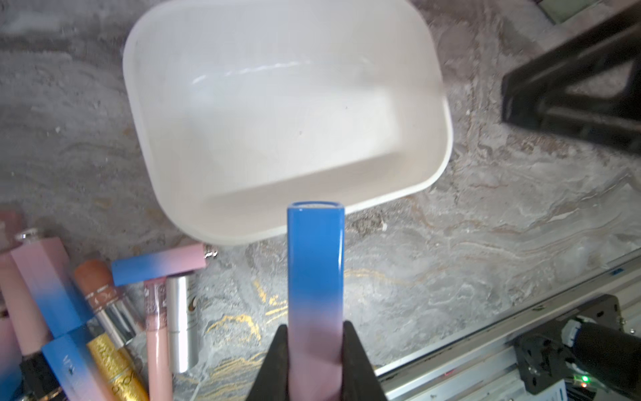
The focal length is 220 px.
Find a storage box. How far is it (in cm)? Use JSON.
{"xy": [287, 131], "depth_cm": 22.8}
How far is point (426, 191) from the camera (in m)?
0.268
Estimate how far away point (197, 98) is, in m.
0.211
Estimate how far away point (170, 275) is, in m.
0.192
